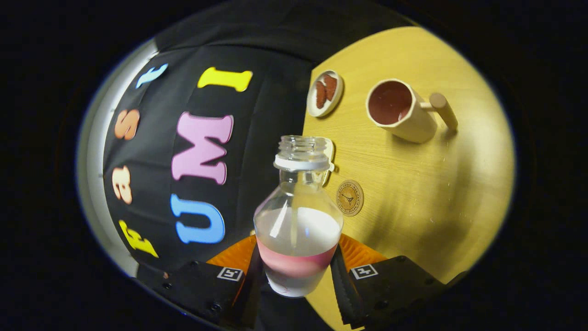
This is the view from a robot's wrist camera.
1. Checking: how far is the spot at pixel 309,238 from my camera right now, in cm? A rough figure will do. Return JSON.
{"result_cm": 8}
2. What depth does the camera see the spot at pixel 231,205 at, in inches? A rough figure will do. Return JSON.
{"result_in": 25}
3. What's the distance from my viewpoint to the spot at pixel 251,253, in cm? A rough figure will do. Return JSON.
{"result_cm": 10}
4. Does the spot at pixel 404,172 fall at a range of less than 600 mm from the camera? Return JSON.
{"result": true}
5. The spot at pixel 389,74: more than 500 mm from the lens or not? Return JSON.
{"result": false}
